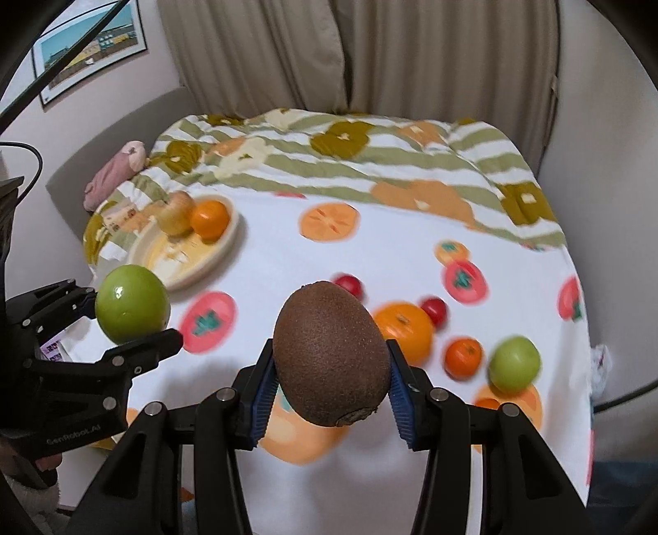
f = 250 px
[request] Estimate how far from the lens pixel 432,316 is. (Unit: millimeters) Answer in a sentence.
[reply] From where the picture was taken, pixel 432,316 is about 220 millimeters away.
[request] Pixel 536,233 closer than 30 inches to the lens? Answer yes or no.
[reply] yes
